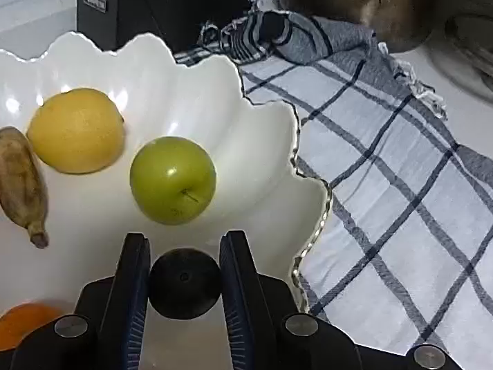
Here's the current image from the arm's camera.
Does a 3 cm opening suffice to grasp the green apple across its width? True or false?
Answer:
False.
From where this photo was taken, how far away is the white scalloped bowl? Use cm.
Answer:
Around 22.2 cm.
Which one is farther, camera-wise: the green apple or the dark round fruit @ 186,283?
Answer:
The green apple.
